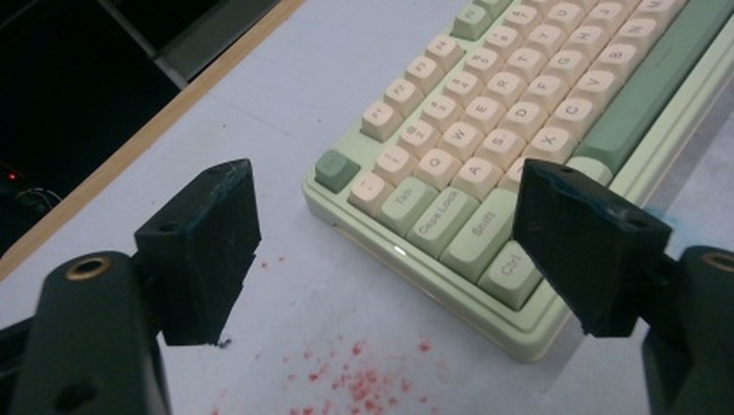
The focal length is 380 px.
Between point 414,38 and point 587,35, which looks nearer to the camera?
point 587,35

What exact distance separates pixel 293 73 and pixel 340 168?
7.34 inches

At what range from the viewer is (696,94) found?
0.518 ft

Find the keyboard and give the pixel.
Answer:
[520,130]

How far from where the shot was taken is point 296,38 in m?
0.37

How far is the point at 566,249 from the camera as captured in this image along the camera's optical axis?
0.287 ft

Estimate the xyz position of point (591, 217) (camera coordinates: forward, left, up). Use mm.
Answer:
(80, -48, -2)

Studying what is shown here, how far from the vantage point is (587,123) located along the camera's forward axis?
6.42 inches

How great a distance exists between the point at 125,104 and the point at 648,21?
1701 millimetres

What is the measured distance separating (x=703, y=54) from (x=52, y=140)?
181.5cm

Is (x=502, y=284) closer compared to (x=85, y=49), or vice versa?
(x=502, y=284)

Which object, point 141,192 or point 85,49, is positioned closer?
point 141,192

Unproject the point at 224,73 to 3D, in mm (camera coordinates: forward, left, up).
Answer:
(432, 165, 156)

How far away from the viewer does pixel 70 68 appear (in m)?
1.31

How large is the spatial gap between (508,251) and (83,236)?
1.141 feet

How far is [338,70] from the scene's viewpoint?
315 millimetres

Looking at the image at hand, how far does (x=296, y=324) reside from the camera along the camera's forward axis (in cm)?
19.5

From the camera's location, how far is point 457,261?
149mm
